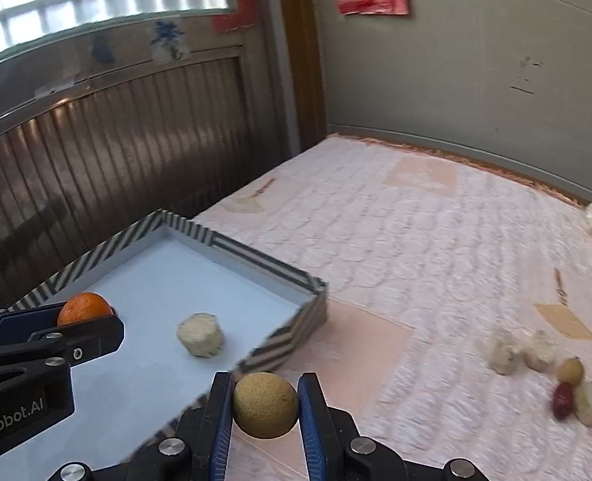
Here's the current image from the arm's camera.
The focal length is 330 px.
Input: Less than 0.079 meters from the camera: is that where the spot at pixel (512, 408) is? Yes or no?
Output: No
Input: How far does the camera sit from the spot at pixel (386, 398)? Round it. Tell me briefly.
Output: Depth: 0.18 meters.
Input: Checking: how far is the spot at pixel (446, 477) from my camera right now? Round it. Tell me briefly.
Output: Close to 0.06 meters.
Input: Is the spot at pixel (480, 72) nearer the camera than the spot at pixel (293, 473), or is it the reverse? Answer in a sentence.
Output: The spot at pixel (293, 473) is closer to the camera.
